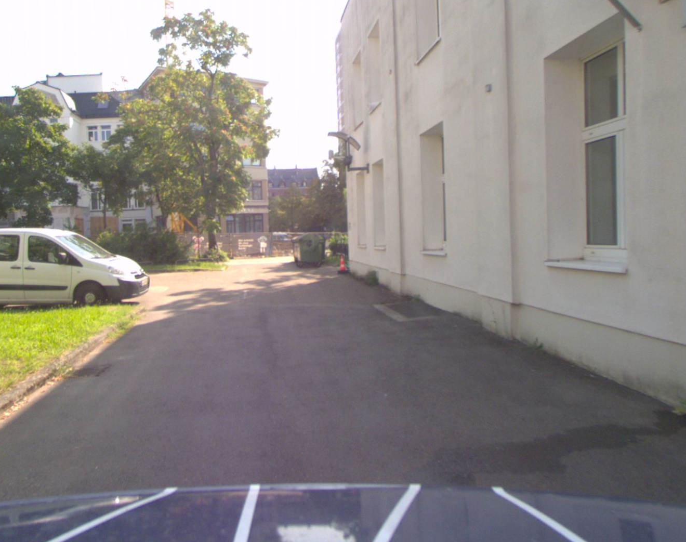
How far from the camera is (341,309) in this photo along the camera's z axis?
30.1ft

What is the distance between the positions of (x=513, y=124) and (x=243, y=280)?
38.5 feet

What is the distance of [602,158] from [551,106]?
2.71ft

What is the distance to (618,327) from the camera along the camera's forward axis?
15.8ft

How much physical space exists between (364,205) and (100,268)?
330 inches

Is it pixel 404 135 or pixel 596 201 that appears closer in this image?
pixel 596 201

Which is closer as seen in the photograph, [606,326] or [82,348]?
[606,326]

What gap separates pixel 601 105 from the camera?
225 inches

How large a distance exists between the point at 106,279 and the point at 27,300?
5.93 ft

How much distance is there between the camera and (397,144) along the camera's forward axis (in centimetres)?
1048

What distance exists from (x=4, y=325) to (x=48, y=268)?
2.05m

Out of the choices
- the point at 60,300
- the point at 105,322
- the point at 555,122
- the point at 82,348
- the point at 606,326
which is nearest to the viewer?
the point at 606,326

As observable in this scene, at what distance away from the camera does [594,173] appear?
5.70 metres

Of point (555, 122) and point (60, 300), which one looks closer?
point (555, 122)

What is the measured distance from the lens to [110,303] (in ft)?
31.1

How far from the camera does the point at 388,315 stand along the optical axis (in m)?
8.57

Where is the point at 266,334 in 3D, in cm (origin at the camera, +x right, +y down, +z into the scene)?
(-122, 98, 728)

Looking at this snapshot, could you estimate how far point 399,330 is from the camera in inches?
288

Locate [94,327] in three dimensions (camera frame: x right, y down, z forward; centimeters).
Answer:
(-430, 98, 759)

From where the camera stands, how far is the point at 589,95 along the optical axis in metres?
5.58

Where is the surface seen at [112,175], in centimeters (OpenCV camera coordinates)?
(-1237, -507, 2329)

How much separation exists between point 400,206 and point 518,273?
182 inches

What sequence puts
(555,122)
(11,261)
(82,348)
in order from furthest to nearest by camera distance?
(11,261)
(82,348)
(555,122)
